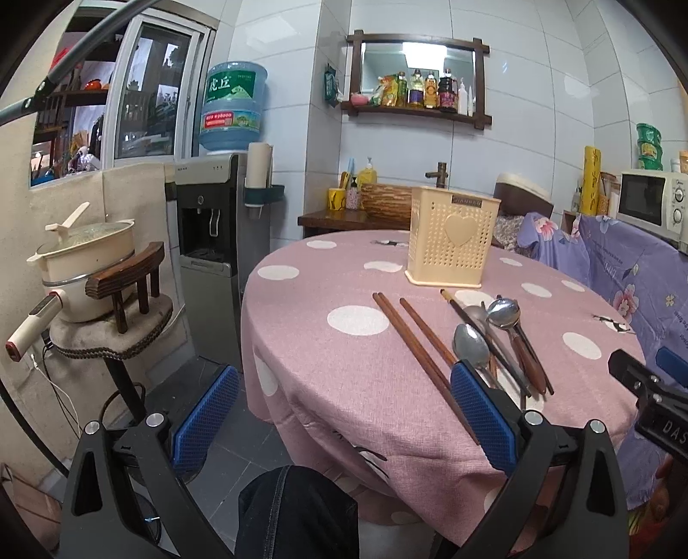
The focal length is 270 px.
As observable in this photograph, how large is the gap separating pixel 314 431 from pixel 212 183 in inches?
35.26

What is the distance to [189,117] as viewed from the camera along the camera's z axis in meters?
0.84

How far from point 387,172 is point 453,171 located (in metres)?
0.34

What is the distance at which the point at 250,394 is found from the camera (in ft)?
1.28

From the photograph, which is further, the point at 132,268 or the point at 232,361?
the point at 232,361

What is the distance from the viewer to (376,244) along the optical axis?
639 mm

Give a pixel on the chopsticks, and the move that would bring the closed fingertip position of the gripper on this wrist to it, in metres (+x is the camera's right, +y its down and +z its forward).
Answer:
[408, 340], offset (0.066, 0.018, 0.131)

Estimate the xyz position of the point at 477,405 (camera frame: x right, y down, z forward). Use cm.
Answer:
(4.8, 4.3, 8.1)

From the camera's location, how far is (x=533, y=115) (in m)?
0.89

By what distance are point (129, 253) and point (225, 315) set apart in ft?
1.92

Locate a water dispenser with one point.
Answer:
(210, 241)

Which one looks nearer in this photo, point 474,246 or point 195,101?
point 474,246

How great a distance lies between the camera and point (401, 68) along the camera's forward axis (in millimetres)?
1017

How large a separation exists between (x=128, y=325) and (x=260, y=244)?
2.414ft

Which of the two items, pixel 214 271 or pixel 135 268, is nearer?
pixel 135 268

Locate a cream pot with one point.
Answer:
(85, 262)

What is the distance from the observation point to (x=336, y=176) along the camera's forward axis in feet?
4.33

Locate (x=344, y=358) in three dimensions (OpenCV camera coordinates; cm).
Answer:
(-0.1, 6.4, 23.7)

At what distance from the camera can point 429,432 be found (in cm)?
15.9

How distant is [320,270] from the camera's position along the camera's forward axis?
444 mm
